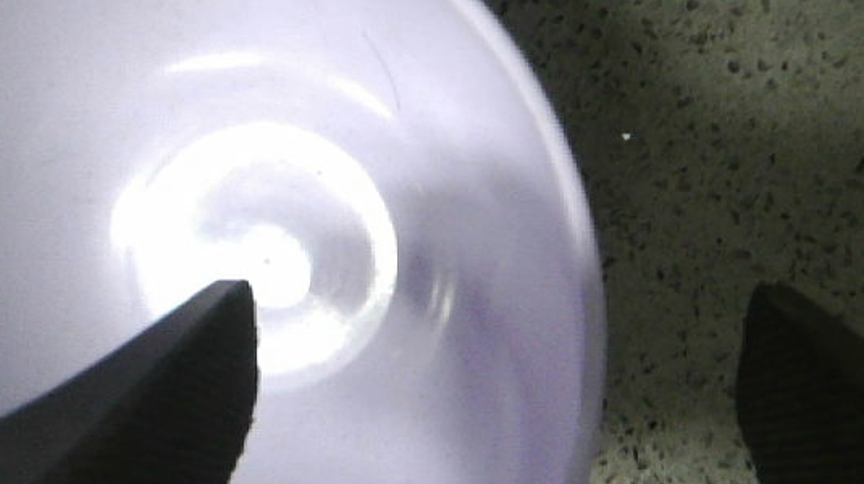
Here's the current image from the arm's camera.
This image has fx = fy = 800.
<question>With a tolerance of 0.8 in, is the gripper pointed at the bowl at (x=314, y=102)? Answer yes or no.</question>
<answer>No.</answer>
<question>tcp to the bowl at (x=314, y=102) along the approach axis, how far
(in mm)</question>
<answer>48 mm.</answer>
